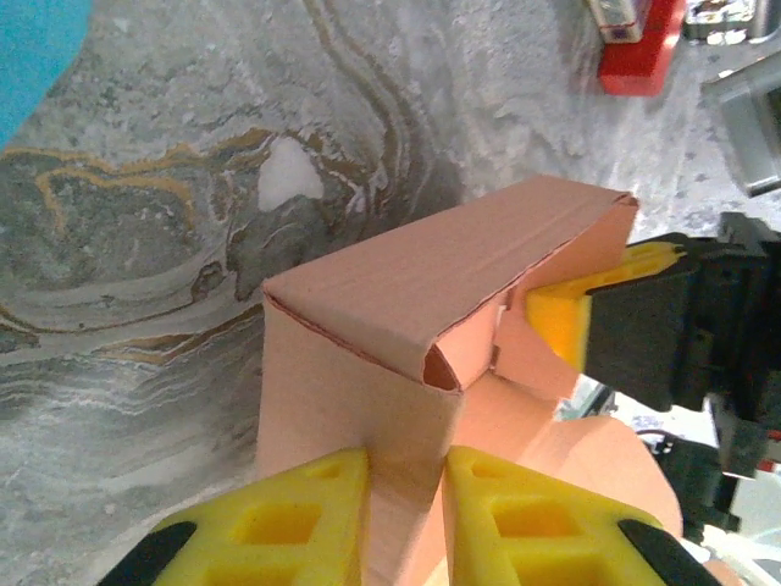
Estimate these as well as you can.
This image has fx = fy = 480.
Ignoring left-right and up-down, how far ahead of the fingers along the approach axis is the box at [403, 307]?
Approx. 0.3 inches.

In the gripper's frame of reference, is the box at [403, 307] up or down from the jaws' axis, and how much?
Up by 1.3 inches.

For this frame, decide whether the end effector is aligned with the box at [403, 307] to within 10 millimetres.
no

